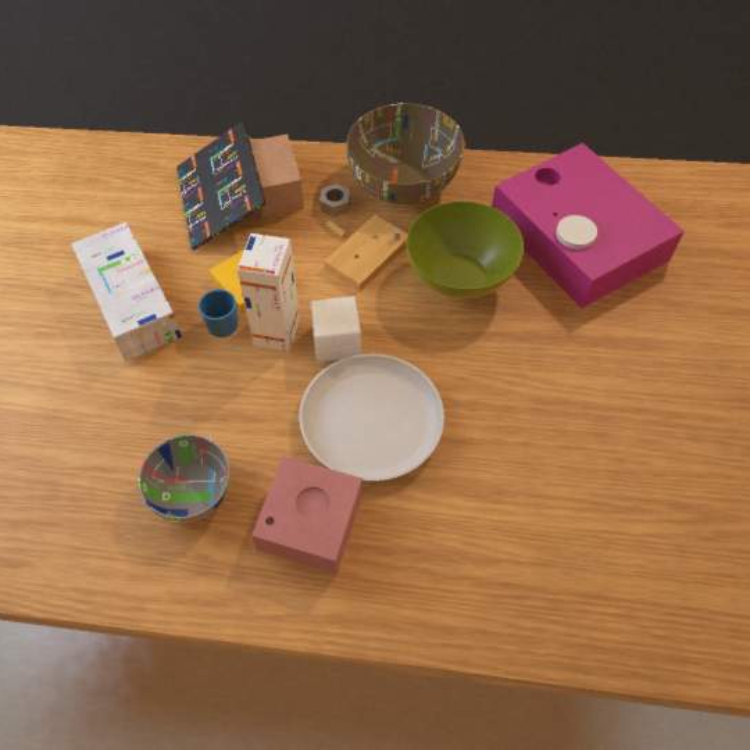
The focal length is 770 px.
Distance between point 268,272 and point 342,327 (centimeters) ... 11.9
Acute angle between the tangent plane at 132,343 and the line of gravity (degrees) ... 0
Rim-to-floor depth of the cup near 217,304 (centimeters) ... 4.0
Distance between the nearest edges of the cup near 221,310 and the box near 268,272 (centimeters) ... 2.5
